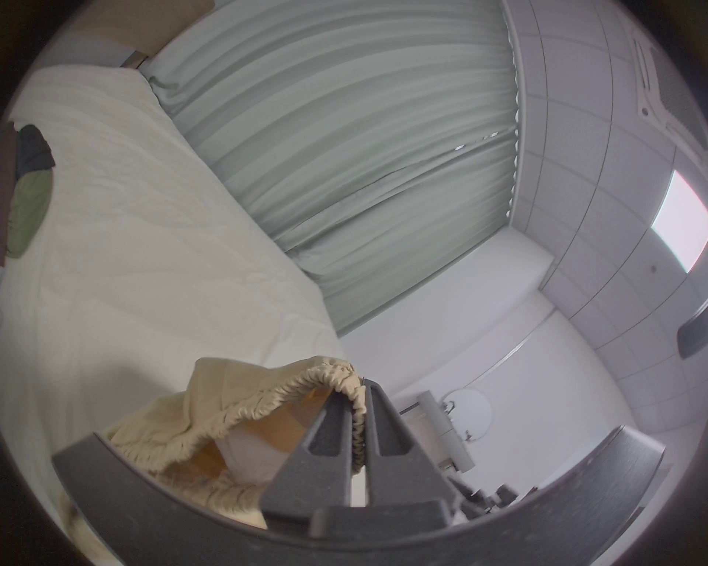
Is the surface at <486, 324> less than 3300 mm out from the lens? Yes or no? Yes
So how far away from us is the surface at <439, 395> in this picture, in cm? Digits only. 195.4
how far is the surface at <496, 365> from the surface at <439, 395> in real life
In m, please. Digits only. 0.800
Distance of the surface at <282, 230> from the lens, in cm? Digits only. 122.8
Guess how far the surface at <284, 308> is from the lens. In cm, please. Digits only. 81.6
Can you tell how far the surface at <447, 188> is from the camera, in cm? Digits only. 142.1
